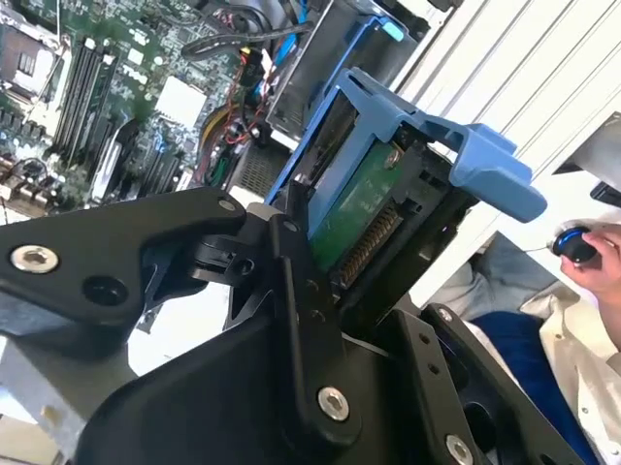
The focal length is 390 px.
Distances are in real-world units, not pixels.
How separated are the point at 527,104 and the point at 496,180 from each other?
45.1 centimetres

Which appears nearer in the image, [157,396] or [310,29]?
[157,396]

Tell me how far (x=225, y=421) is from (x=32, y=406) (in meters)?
0.032

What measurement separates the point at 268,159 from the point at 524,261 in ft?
2.473

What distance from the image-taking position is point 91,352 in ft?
0.211

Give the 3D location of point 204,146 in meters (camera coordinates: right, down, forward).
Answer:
(-0.107, -0.086, 0.393)

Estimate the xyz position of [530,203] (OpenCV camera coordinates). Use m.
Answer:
(0.050, -0.006, 0.087)

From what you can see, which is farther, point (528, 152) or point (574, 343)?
point (574, 343)

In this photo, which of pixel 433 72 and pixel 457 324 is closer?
pixel 457 324

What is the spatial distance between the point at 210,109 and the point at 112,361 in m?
0.408

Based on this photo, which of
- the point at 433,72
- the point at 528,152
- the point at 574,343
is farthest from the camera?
the point at 574,343

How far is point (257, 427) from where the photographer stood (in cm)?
6.3

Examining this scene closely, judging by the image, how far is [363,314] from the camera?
0.366 feet

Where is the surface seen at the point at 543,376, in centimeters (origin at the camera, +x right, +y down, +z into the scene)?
(51.3, 31.9, 83.1)

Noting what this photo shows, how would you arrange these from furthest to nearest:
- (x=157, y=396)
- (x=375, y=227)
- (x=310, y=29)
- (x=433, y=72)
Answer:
(x=433, y=72) → (x=310, y=29) → (x=375, y=227) → (x=157, y=396)

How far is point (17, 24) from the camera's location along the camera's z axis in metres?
0.387

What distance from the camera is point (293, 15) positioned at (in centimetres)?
30.2

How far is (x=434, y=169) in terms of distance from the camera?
0.096 meters

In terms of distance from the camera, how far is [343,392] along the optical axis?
69 millimetres

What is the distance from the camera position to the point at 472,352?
0.107 m

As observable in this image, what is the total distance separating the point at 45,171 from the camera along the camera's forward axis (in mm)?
466

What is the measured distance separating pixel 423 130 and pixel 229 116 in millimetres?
312

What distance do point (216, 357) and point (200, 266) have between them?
1.50 inches
